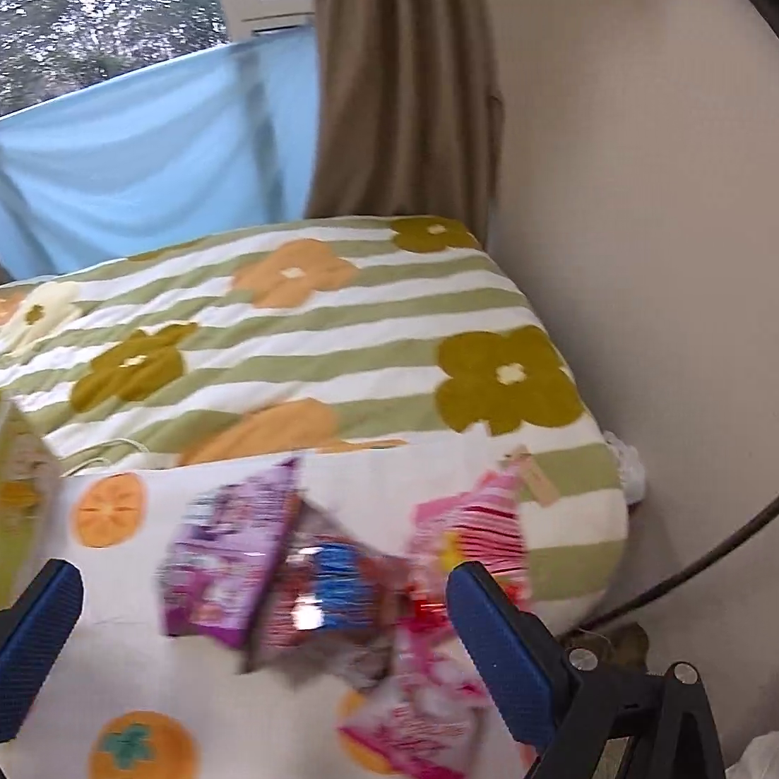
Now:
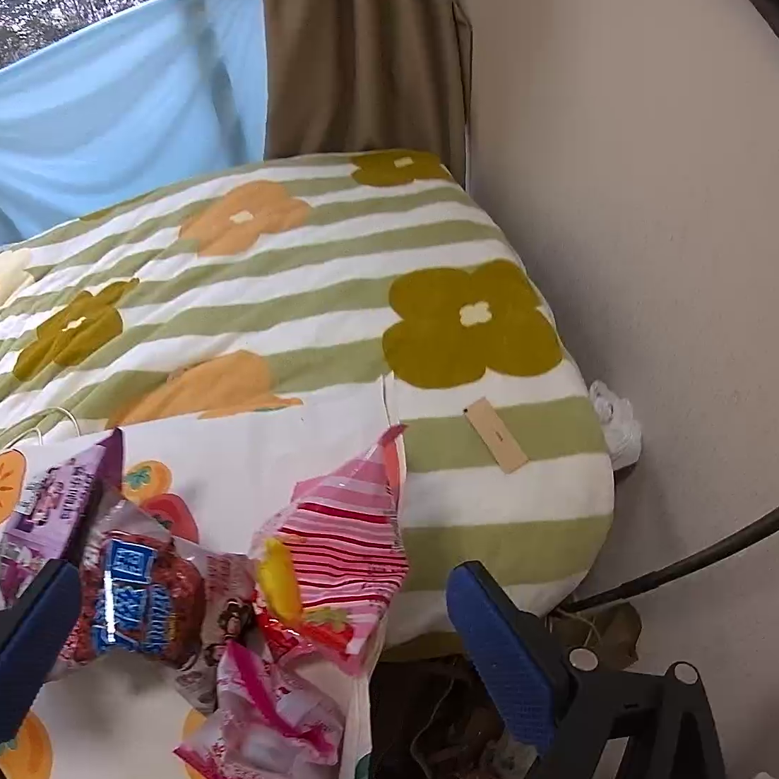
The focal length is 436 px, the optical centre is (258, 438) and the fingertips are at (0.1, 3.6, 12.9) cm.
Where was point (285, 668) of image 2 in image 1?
[430, 646]
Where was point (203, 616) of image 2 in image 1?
[381, 603]
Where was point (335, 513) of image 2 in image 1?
[493, 512]
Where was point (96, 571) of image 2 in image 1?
[310, 567]
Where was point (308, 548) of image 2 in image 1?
[476, 540]
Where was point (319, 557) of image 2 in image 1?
[482, 547]
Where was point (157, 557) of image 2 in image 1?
[355, 555]
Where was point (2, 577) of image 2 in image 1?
[179, 583]
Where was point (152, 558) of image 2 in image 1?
[358, 554]
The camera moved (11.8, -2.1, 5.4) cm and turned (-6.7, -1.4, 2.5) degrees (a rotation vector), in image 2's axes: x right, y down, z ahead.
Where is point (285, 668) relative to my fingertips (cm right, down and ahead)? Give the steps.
Match in image 1: (430, 646)
Lens distortion: too large to triangulate
Estimated depth ≈ 20.8 cm
Right of the camera ≈ 1.4 cm
Down from the camera ≈ 12.3 cm
Offset = (right, down, depth) − fingertips = (1.4, 12.3, 20.8) − (0.1, 3.6, 12.9) = (1.3, 8.7, 7.9) cm
Between the fingers? no
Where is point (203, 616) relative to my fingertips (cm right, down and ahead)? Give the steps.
Match in image 1: (381, 603)
Lens distortion: too large to triangulate
Estimated depth ≈ 20.5 cm
Right of the camera ≈ -2.8 cm
Down from the camera ≈ 9.0 cm
Offset = (right, down, depth) − fingertips = (-2.8, 9.0, 20.5) − (0.1, 3.6, 12.9) = (-2.9, 5.4, 7.6) cm
Between the fingers? no
